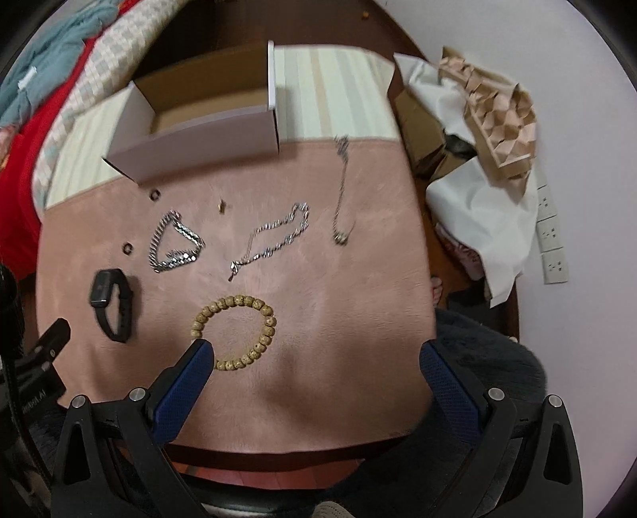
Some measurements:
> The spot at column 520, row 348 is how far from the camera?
7.5 inches
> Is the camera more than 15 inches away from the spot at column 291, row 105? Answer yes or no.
No
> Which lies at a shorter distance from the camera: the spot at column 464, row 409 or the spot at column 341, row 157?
The spot at column 464, row 409
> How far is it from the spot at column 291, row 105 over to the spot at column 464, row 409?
12.5 inches
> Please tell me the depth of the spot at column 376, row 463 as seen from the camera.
7.5 inches
